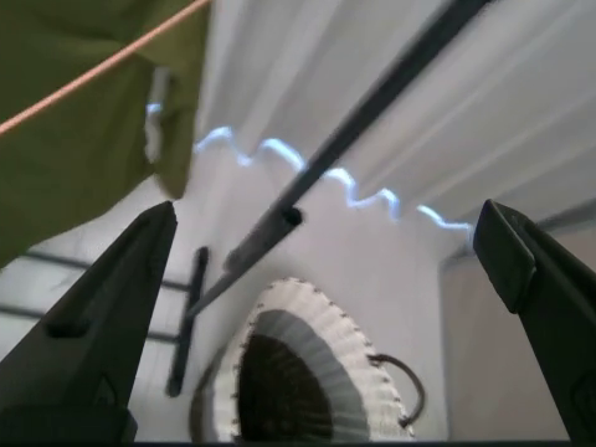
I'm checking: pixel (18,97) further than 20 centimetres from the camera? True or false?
True
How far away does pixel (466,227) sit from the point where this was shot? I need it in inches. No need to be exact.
65 inches
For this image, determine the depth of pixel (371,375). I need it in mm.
823 millimetres
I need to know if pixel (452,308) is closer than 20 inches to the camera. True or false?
False
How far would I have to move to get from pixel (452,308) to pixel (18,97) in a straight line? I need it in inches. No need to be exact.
55 inches
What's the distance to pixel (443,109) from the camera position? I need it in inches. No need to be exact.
42 inches
